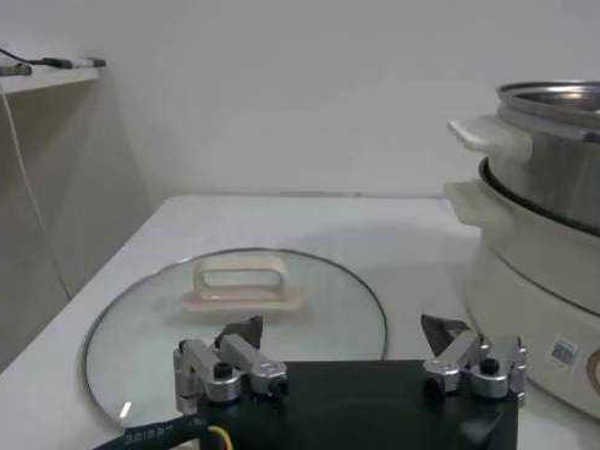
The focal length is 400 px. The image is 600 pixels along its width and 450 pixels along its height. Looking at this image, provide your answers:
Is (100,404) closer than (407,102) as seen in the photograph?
Yes

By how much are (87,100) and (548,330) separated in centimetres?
72.7

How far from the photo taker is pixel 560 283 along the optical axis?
10.76 inches

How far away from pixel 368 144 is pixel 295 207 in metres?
0.164

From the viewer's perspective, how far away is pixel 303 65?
0.636 meters

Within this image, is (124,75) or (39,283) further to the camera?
(39,283)

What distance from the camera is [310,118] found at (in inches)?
26.35

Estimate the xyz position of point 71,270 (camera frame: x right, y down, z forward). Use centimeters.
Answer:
(-45.4, 9.2, 82.1)

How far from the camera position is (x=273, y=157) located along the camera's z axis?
701 millimetres

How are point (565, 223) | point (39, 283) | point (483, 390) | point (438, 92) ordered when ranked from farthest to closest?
1. point (39, 283)
2. point (438, 92)
3. point (565, 223)
4. point (483, 390)

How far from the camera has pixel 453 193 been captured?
0.359 m

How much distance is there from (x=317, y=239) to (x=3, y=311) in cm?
73.0

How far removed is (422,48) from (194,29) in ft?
1.155

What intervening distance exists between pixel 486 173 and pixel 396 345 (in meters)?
0.180

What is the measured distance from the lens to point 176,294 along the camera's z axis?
1.492 ft

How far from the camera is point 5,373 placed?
0.356m

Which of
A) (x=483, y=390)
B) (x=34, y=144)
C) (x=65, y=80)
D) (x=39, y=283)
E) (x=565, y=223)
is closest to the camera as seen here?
(x=483, y=390)

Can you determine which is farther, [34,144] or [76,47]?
[34,144]

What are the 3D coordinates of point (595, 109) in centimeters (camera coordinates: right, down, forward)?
(32.0, -12.5, 41.3)

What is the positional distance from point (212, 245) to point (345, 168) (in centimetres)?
27.5

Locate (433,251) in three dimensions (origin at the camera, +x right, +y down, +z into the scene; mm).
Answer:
(182, 36, 537)

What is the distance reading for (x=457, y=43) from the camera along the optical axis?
60.2 cm

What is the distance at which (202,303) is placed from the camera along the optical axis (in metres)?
0.411
